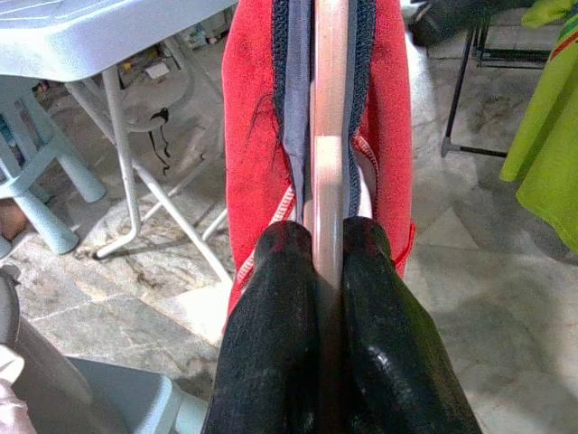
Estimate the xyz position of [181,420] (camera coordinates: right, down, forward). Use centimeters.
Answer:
(-17.2, 32.5, 57.5)

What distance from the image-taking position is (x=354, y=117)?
0.338ft

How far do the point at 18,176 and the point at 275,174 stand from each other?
115.0 centimetres

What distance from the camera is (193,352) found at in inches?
33.87

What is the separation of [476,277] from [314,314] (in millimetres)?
960

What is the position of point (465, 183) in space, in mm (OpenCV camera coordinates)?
(538, -96, 1130)

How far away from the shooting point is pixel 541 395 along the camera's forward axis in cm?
71.5

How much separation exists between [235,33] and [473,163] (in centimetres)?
123.1

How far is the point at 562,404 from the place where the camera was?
0.700m

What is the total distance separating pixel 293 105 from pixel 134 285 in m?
1.041

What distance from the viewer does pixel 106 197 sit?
1.326m

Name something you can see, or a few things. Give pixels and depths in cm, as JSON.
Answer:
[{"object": "bar", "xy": [329, 136], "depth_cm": 8.0}]

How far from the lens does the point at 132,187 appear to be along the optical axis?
0.838 meters

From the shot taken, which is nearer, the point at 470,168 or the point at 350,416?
the point at 350,416

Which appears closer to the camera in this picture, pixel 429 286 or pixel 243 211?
pixel 243 211

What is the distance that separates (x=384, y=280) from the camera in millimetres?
68

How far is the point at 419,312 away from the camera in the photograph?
0.065m

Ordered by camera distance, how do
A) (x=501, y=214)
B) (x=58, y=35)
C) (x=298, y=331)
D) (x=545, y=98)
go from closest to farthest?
1. (x=298, y=331)
2. (x=58, y=35)
3. (x=545, y=98)
4. (x=501, y=214)
